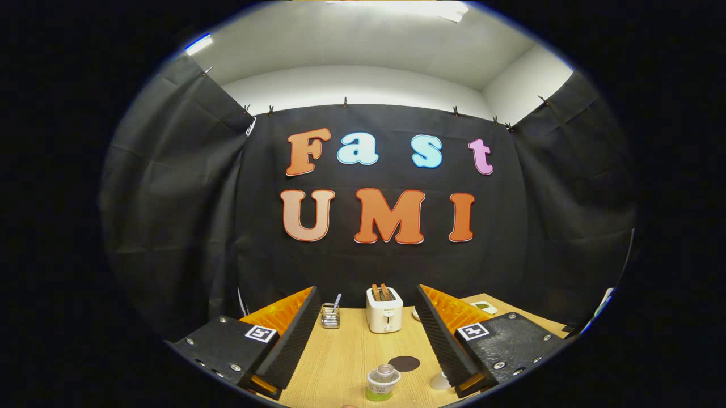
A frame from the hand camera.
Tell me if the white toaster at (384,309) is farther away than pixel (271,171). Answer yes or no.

no

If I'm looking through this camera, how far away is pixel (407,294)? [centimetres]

In camera coordinates, pixel (407,294) has a depth of 87.3 centimetres.

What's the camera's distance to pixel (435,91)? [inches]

The distance between the lens and pixel (435,91) is 59.5 inches.

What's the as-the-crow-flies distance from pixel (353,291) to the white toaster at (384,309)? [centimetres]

Straight-line distance, pixel (353,291) to the white toaster at (384,309): 34.3 centimetres.

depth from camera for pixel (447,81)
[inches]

Along the camera's viewing axis, pixel (447,81) is 64.0 inches out.

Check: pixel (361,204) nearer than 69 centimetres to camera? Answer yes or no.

no

